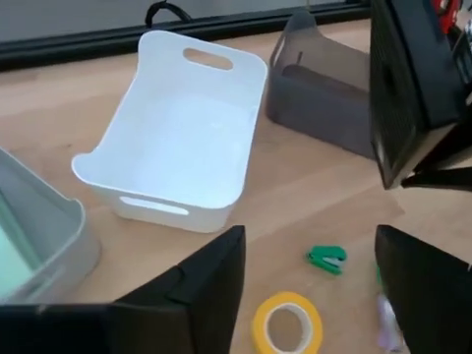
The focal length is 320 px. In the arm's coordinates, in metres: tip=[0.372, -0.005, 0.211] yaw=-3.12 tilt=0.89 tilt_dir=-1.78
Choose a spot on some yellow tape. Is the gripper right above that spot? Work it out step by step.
Yellow tape: at (281, 323)
Where the gripper would land: (227, 313)
Error right in the picture ≈ 0.051 m
Error up in the picture ≈ -0.007 m
Picture right, in the arm's axes = (cos(yaw), sin(yaw)) = (cos(-3.12), sin(-3.12)) = (-1.000, -0.022)
Picture up, in the arm's axes = (-sin(yaw), cos(yaw)) = (0.022, -1.000)
Move = error right · picture right + error up · picture up = 0.051 · (-1.000, -0.022) + (-0.007) · (0.022, -1.000) = (-0.051, 0.006) m
New position = tip + move = (0.372, -0.005) + (-0.051, 0.006) = (0.321, 0.001) m
Distance to move = √((-0.051)² + 0.006²) = 0.051 m
Lined up (within 0.02 m)? 0.051 ≥ 0.02, so no
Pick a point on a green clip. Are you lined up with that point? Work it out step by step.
Green clip: at (325, 258)
Where the gripper would land: (227, 313)
Error right in the picture ≈ 0.094 m
Error up in the picture ≈ 0.054 m
Picture right, in the arm's axes = (cos(yaw), sin(yaw)) = (cos(-3.12), sin(-3.12)) = (-1.000, -0.022)
Picture up, in the arm's axes = (-sin(yaw), cos(yaw)) = (0.022, -1.000)
Move = error right · picture right + error up · picture up = 0.094 · (-1.000, -0.022) + 0.054 · (0.022, -1.000) = (-0.093, -0.056) m
New position = tip + move = (0.372, -0.005) + (-0.093, -0.056) = (0.279, -0.061) m
Distance to move = √((-0.093)² + (-0.056)²) = 0.109 m
Lined up (within 0.02 m)? 0.109 ≥ 0.02, so no
